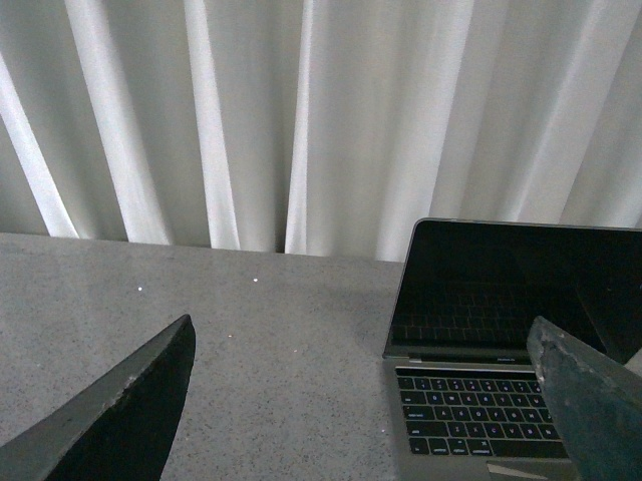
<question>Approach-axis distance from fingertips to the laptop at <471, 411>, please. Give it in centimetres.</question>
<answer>20.2 cm</answer>
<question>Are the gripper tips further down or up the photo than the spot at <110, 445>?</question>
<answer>up</answer>
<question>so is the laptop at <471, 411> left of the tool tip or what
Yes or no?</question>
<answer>no</answer>
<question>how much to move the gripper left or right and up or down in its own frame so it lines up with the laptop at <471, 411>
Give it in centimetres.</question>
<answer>right: 15.3 cm, then down: 29.5 cm</answer>
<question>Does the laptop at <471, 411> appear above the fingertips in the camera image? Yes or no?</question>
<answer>no</answer>
